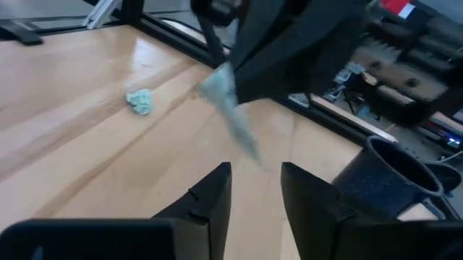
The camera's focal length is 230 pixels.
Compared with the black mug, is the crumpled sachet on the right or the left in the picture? left
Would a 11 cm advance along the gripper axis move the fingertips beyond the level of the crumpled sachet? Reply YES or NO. NO
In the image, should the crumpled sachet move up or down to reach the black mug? down
